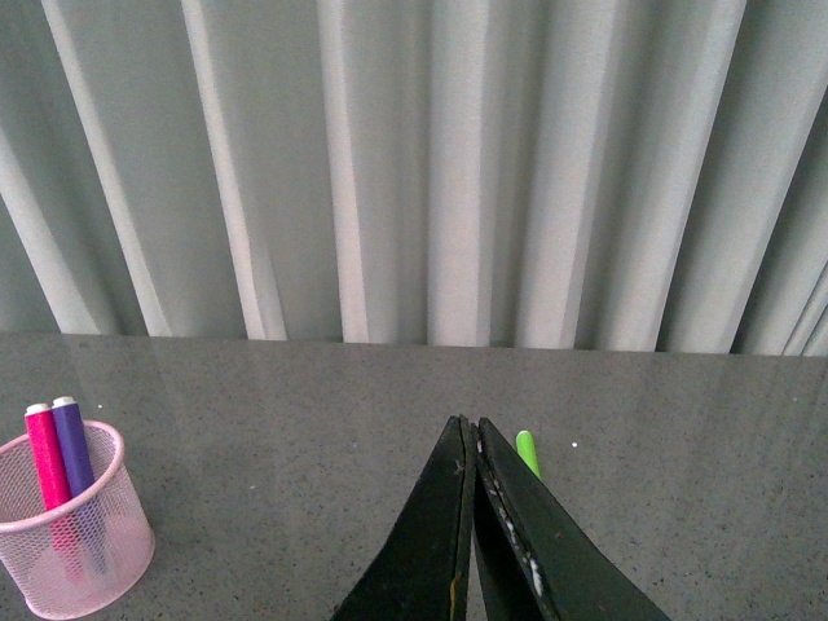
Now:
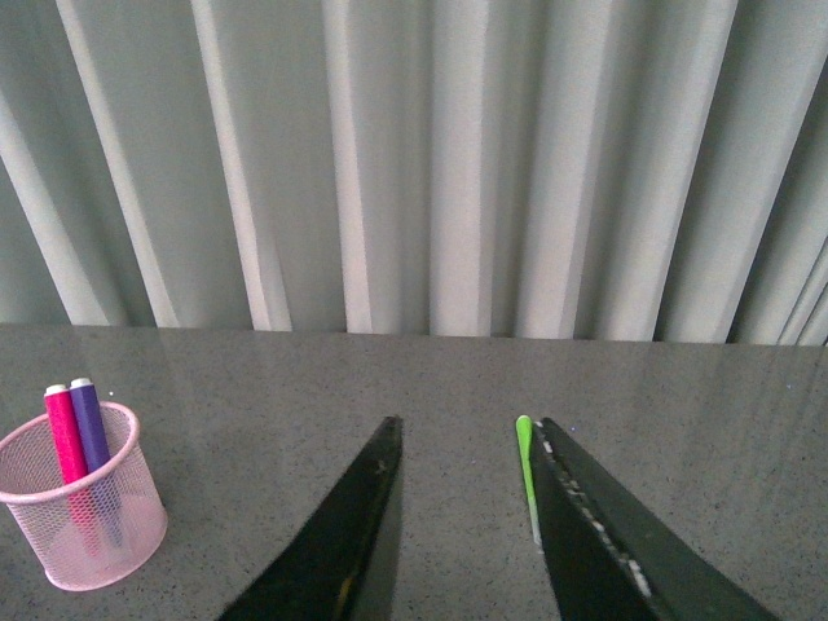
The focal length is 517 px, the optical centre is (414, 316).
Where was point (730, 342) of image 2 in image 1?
[734, 352]
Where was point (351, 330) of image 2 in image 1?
[347, 340]
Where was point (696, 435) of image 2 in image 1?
[701, 451]
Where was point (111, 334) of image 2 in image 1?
[101, 343]
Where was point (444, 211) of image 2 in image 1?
[442, 219]
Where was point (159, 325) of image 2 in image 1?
[151, 333]
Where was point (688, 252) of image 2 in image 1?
[692, 261]
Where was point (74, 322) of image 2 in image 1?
[63, 331]
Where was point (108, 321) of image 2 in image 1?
[98, 329]
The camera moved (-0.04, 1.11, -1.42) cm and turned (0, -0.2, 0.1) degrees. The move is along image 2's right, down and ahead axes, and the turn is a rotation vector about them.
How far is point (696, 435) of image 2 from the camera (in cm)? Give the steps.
In image 1: (701, 451)
Lens distortion: small
With the camera's turn undone = (701, 451) rotated by (0, 0.2, -0.1) degrees = (704, 451)
Disparity in y = 451 - 435 = 16 px
Pixels from centre = 451 - 316 = 135 px
Depth = (focal length · move down - pixels from centre · move ahead) / disparity = (517 · 1.11 - 135 · (-1.42)) / 16 = (573.87 - (-191.7)) / 16 = 765.57 / 16 = 47.8 cm
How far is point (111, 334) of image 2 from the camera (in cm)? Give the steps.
In image 1: (101, 343)
Lens distortion: small
With the camera's turn undone = (101, 343) rotated by (0, 0.2, -0.1) degrees = (104, 343)
Disparity in y = 343 - 334 = 9 px, too small to triangulate
Depth by eye ≈ 65.8 cm
